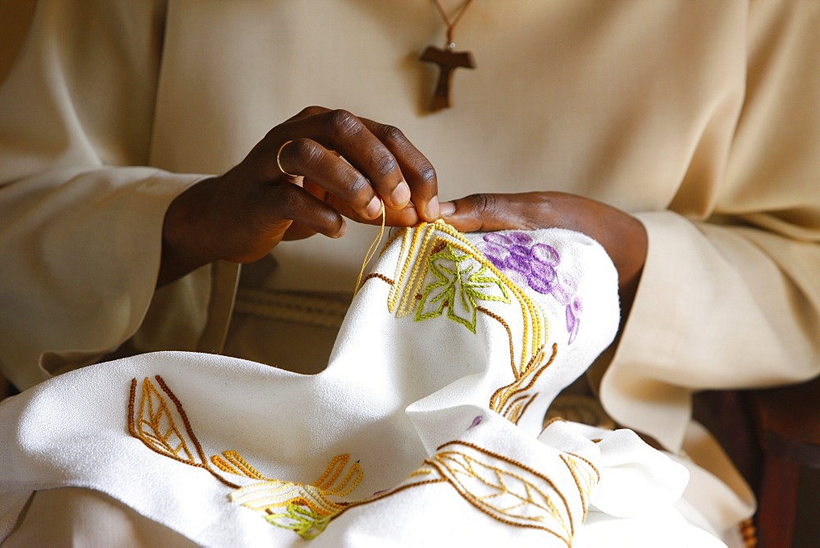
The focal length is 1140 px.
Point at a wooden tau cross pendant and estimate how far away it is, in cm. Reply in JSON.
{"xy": [445, 71], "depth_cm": 74.6}
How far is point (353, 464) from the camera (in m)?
0.55
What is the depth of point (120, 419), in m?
0.53
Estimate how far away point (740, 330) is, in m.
0.75
